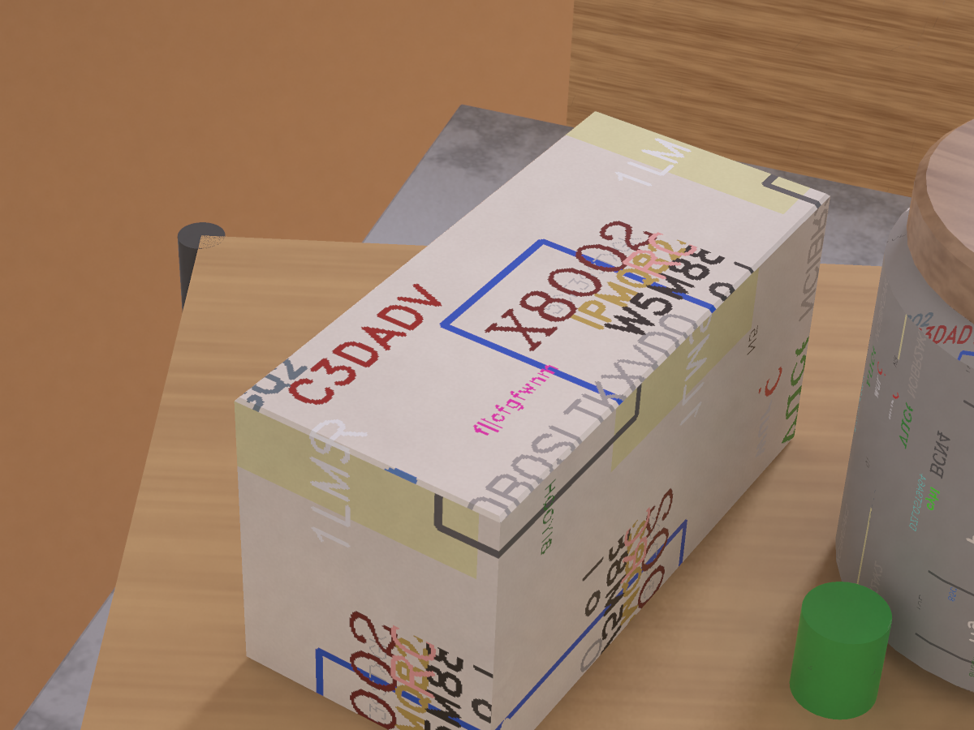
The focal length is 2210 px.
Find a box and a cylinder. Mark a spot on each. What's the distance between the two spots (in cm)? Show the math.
Box: pixel (524, 430), depth ≈ 43.2 cm
Cylinder: pixel (840, 650), depth ≈ 46.0 cm
Gap across the image ≈ 8.1 cm
Depth gap = 46.0 - 43.2 = 2.8 cm
Straight-line distance = sqrt(gap across the image^2 + depth gap^2) = sqrt(8.1^2 + 2.8^2) = 8.6 cm
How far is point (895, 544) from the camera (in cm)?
46.9
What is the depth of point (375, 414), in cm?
43.5
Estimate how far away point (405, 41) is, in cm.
264.7
